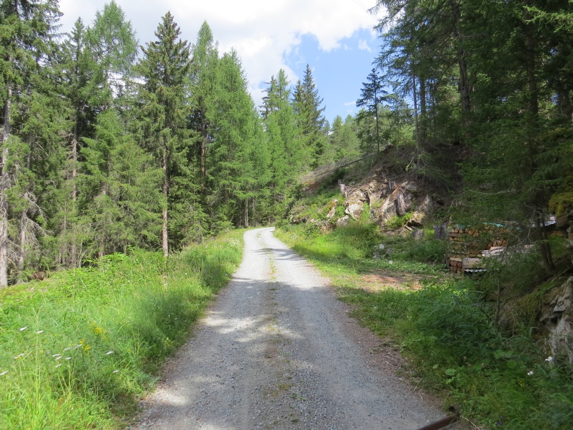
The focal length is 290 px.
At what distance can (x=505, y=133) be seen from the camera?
362cm

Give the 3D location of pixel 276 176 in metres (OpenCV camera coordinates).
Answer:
(-1.25, -4.96, 36.50)

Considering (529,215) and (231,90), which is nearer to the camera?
(529,215)

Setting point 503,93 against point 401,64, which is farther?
point 401,64

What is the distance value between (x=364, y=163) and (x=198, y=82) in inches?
678

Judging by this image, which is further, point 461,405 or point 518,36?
point 518,36

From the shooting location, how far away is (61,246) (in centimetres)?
1619

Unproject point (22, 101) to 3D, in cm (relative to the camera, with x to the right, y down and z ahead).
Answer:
(-1203, -518, 1302)

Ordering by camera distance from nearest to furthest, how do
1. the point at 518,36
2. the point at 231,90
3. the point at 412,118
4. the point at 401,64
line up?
the point at 518,36
the point at 401,64
the point at 412,118
the point at 231,90

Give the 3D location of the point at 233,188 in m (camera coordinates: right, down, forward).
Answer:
(-5.34, -2.60, 28.56)

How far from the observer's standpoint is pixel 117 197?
1836cm

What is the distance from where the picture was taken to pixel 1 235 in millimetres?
12461

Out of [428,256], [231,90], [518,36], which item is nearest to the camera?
[518,36]

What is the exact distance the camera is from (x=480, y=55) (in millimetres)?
4594

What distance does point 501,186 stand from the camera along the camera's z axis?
3.82 metres

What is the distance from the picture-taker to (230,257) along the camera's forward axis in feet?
38.3

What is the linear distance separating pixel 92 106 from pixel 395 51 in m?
20.2

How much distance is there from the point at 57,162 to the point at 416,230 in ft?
61.0

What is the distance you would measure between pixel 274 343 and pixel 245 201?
30321 mm

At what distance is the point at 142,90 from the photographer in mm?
19797

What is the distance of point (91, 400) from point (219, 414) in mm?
1243

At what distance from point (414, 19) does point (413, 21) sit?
135mm

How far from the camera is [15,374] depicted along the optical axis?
2.71 meters
